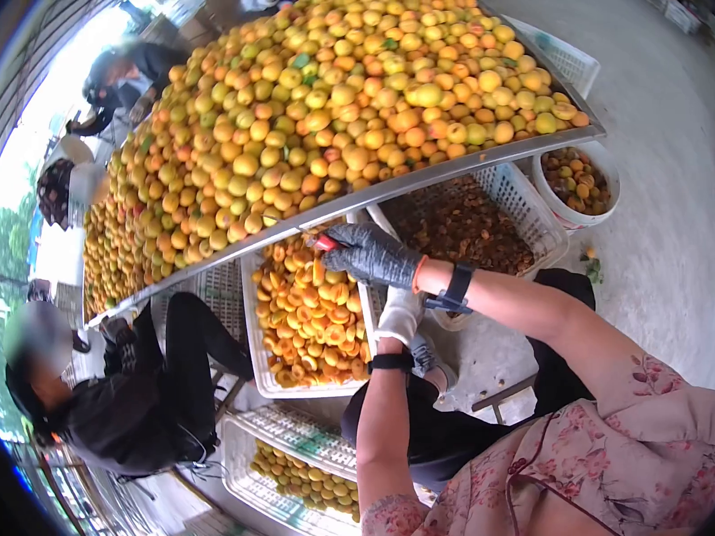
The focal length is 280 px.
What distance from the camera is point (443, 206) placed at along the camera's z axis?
811mm

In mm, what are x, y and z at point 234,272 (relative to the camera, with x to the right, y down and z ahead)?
(-451, 21, 939)

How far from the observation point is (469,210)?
766mm

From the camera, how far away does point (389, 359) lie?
361 mm

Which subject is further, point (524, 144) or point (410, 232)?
point (410, 232)

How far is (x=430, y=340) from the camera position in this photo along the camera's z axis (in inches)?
29.63

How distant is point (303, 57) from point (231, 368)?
2.957 ft

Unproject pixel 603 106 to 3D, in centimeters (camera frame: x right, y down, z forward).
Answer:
(96.5, -63.8, 60.5)

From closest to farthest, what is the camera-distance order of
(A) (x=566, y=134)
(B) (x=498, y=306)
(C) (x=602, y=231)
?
(B) (x=498, y=306) → (A) (x=566, y=134) → (C) (x=602, y=231)

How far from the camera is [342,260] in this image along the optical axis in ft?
1.067

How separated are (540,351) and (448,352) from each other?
388mm

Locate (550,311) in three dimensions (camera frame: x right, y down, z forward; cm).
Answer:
(21.6, 5.2, 25.1)

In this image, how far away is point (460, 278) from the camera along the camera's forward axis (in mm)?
290

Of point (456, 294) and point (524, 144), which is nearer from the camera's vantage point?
point (456, 294)

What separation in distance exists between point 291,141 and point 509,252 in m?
0.631

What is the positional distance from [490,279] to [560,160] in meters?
0.566

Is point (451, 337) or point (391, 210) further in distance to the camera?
point (391, 210)

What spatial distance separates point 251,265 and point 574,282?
76.3 cm

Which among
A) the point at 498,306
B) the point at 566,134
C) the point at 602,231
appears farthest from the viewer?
the point at 602,231

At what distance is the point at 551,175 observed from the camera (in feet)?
1.834

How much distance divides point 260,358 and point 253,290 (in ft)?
0.621

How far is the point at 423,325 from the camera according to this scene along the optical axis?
0.803 m

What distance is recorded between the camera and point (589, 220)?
1.532ft
